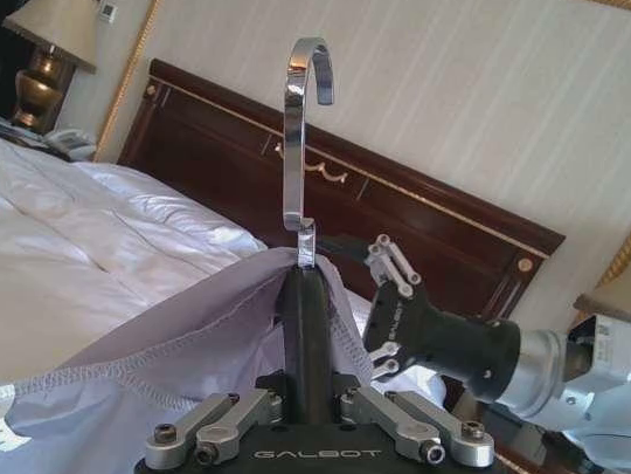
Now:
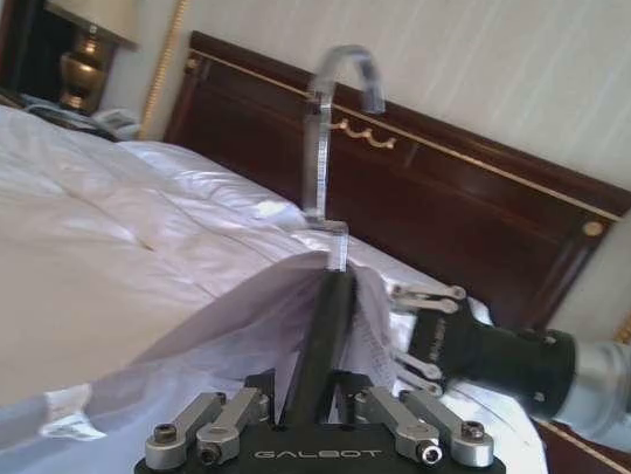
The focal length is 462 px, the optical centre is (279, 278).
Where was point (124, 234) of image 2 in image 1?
[78, 255]
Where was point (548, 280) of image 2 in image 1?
[486, 311]
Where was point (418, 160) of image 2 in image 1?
[368, 195]
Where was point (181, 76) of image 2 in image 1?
[140, 102]
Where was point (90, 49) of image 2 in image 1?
[47, 69]
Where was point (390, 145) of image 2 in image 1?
[343, 180]
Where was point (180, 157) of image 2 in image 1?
[136, 180]
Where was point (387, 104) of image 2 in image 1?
[341, 140]
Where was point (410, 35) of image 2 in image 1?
[363, 79]
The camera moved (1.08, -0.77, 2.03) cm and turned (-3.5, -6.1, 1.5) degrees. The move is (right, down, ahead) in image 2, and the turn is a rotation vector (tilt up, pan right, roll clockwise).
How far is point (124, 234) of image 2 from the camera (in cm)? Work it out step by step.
Same point in image 1: (78, 255)
Lens distortion: small
Corrected for the turn = (78, 255) rotated by (3.5, 6.1, -1.5) degrees = (133, 232)
Disparity in x = 133 - 124 = 9 px, too small to triangulate
Depth by eye ≈ 101.5 cm
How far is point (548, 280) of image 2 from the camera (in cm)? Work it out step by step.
Same point in image 1: (486, 311)
Lens distortion: small
Corrected for the turn = (486, 311) rotated by (3.5, 6.1, -1.5) degrees = (548, 277)
Disparity in y = 277 - 280 = -3 px, too small to triangulate
Depth by eye ≈ 156.7 cm
